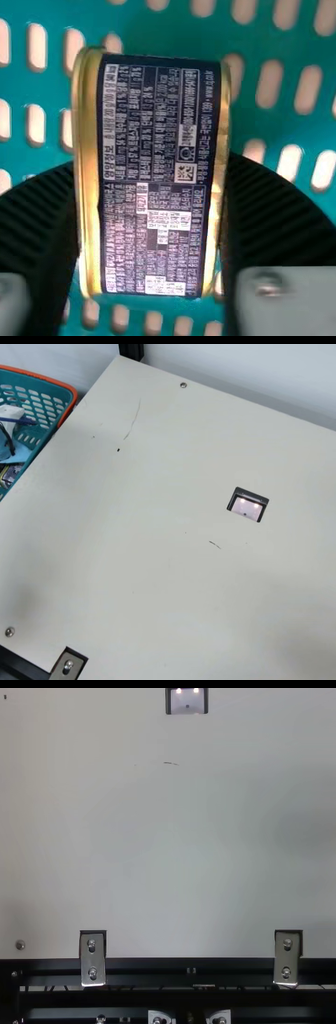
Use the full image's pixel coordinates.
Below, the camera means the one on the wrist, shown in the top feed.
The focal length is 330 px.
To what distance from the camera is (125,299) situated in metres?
0.199

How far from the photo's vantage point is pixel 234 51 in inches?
5.82

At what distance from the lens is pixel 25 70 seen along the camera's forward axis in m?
0.160

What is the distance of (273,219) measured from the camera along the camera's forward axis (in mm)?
94

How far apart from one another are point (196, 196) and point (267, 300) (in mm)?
49

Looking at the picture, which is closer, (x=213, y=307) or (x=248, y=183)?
(x=248, y=183)

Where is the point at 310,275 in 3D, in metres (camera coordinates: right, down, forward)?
(0.030, 0.022, 0.068)

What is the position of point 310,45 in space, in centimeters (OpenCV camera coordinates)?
(6.5, -5.5, 14.4)

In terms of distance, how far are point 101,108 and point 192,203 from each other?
4.2 cm

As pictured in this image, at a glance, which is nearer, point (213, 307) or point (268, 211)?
point (268, 211)

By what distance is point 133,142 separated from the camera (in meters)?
0.104

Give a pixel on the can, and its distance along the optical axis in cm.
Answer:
[152,178], 10.7 cm

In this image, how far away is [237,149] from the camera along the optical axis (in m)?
0.163

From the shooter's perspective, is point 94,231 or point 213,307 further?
point 213,307

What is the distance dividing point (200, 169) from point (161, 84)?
0.030 m

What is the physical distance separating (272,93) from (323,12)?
0.040 meters

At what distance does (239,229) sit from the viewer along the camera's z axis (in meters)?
0.091

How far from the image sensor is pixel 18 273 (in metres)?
0.078
